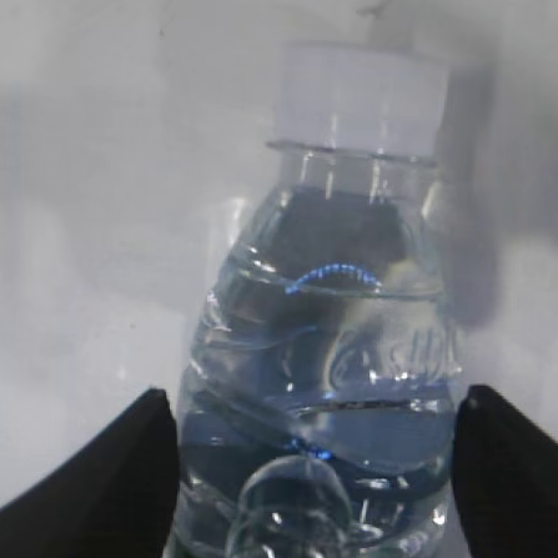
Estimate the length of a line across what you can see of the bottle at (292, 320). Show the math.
Physical size ≈ 6.4 cm
Endpoints: (201, 314), (452, 331)
Size in pixels = √((452 - 201)² + (331 - 314)²) = 252 px
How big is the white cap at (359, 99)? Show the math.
Physical size ≈ 3.8 cm
Endpoints: (281, 88), (442, 111)
Size in pixels = √((442 - 281)² + (111 - 88)²) = 163 px
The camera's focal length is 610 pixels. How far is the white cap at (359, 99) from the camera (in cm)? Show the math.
Distance from the camera = focal length · physical size / size in pixels = 610 · 3.8 / 163 = 14.2 cm
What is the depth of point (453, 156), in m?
0.144
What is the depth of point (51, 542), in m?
0.070
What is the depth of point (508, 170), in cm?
14.3
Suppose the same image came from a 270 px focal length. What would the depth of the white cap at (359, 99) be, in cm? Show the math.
Distance from the camera = focal length · physical size / size in pixels = 270 · 3.8 / 163 = 6.3 cm
